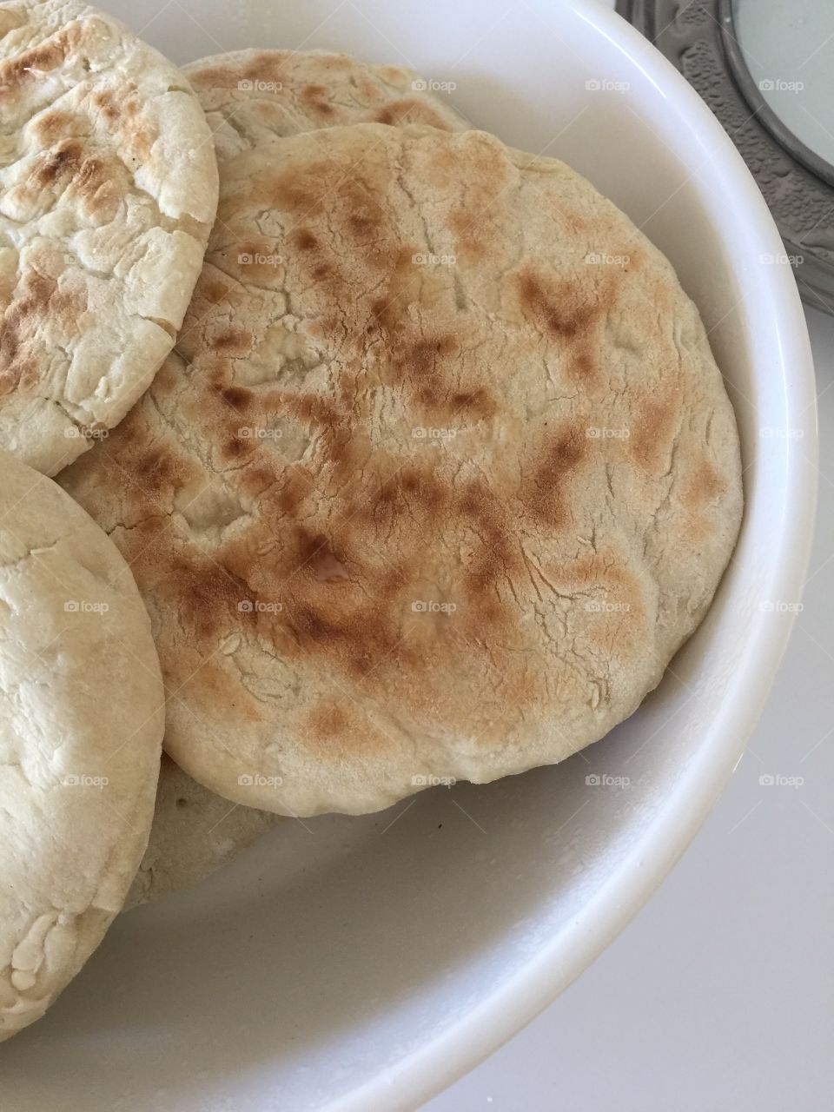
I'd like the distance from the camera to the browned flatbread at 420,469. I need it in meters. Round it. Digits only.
0.37
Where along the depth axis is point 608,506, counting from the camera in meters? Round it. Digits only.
0.37
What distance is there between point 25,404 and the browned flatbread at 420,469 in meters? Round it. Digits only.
0.09
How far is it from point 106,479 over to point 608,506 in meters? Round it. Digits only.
0.12
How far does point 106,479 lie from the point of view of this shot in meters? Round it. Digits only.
0.37
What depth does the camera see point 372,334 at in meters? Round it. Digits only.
0.38
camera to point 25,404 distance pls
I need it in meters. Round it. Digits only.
0.36
